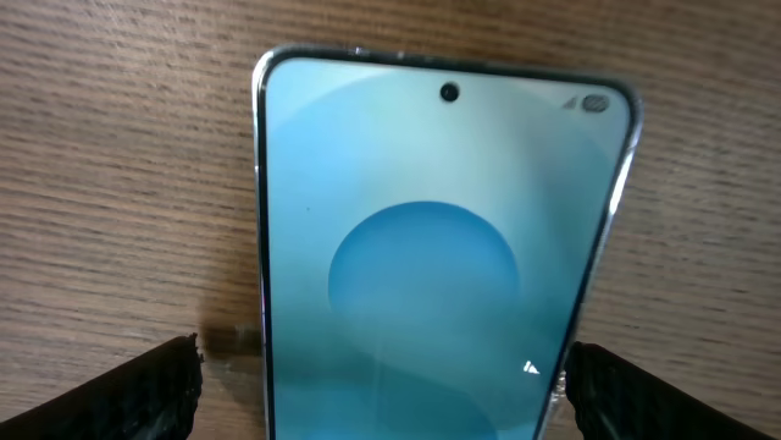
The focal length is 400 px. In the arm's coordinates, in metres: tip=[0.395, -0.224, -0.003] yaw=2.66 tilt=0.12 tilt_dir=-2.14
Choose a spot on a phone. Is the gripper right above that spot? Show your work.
Phone: at (443, 164)
Going straight down, the gripper lands at: (387, 361)
Error right in the image ≈ 0.010 m
Error up in the image ≈ 0.049 m
Image right, in the arm's axes = (cos(yaw), sin(yaw)) = (cos(2.66), sin(2.66)) = (-0.886, 0.463)
Image up, in the arm's axes = (-sin(yaw), cos(yaw)) = (-0.463, -0.886)
Move = error right · image right + error up · image up = 0.010 · (-0.886, 0.463) + 0.049 · (-0.463, -0.886) = (-0.032, -0.039) m
New position = tip + move = (0.395, -0.224) + (-0.032, -0.039) = (0.363, -0.263) m
Length of the move = √((-0.032)² + (-0.039)²) = 0.050 m
Lined up (within 0.02 m)? 0.050 ≥ 0.02, so no
